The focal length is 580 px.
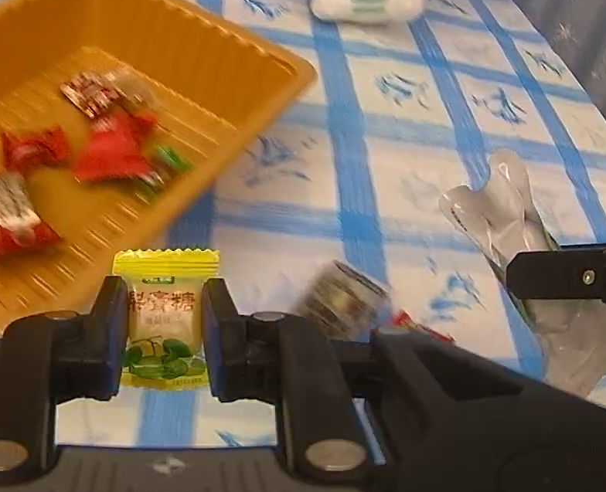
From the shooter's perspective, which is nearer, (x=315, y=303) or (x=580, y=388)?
(x=580, y=388)

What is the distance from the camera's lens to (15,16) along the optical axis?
1.142ft

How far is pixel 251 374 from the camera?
0.101 metres

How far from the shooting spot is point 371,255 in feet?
1.259

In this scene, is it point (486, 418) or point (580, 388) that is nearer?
point (486, 418)

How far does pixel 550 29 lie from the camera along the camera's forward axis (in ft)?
2.778

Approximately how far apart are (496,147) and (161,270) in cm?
41.5

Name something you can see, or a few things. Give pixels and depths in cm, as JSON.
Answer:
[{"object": "ribbed orange plastic tray", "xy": [243, 62], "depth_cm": 39.3}, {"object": "yellow-wrapped square candy", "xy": [165, 319], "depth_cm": 14.4}, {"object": "blue-checked bench", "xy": [475, 126], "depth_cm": 50.5}]

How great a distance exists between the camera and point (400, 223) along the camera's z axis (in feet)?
1.343

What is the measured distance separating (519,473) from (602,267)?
0.504 ft

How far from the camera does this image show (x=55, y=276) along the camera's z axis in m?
0.303

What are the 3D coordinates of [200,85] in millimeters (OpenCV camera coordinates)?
(-75, -120, 414)

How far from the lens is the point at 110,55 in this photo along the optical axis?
429mm

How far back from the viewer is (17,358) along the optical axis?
0.262 feet

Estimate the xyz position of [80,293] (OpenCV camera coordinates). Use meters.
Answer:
(-0.094, 0.022, 0.234)

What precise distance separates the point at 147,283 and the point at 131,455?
8.9cm

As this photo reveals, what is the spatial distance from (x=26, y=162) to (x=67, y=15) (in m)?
0.141

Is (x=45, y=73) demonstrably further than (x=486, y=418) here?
Yes
